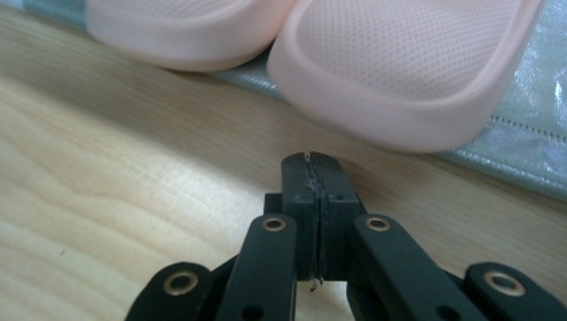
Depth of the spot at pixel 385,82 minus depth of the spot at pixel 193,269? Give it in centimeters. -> 4.0
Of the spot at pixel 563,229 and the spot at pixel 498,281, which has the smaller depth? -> spot at pixel 498,281
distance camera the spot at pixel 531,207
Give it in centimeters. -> 10.8
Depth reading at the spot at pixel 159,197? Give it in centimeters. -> 11.5
